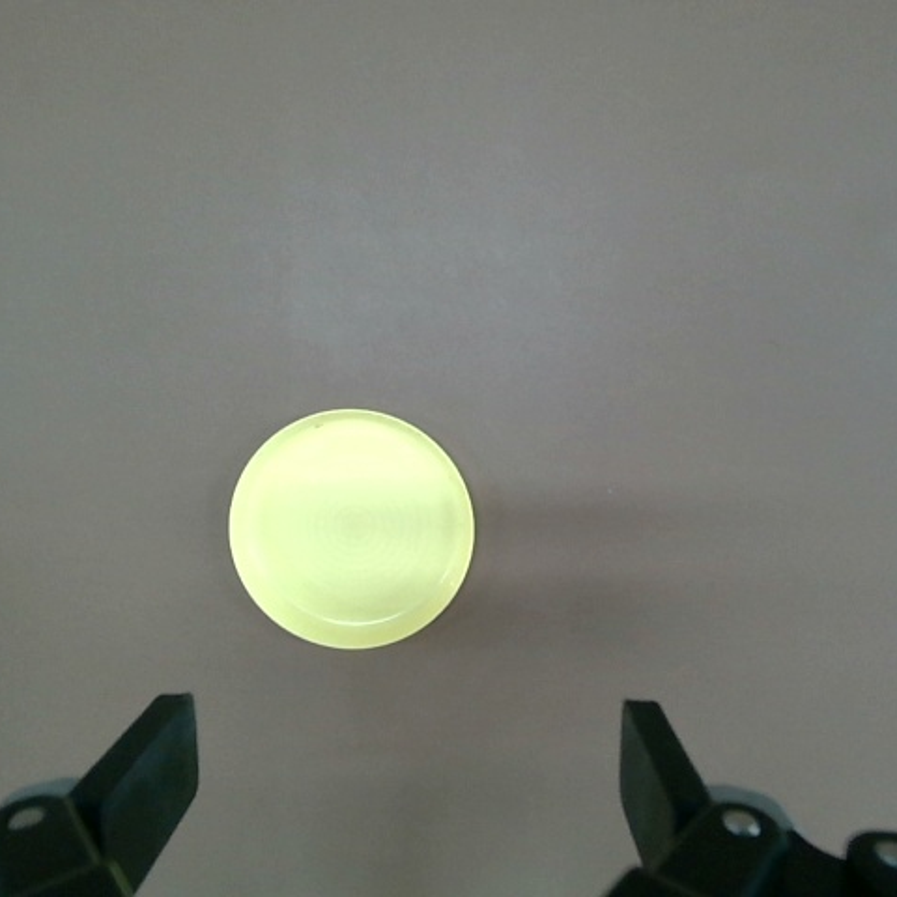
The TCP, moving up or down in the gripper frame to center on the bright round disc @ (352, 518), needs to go 38 millimetres down.
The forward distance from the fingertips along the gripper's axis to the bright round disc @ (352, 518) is 397 millimetres.
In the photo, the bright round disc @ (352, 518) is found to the left of the gripper.
